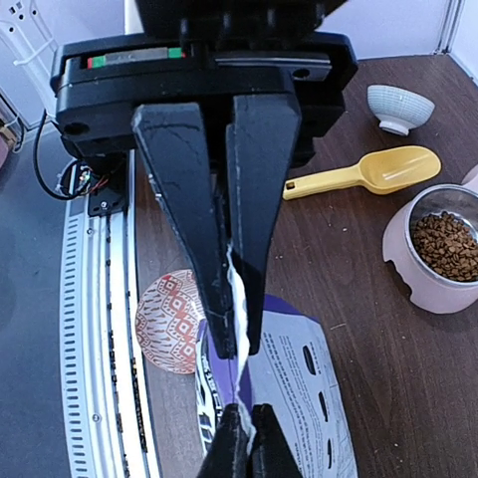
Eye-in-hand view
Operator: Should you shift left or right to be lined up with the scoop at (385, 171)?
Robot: right
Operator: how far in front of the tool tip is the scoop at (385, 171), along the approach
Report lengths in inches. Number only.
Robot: 14.4
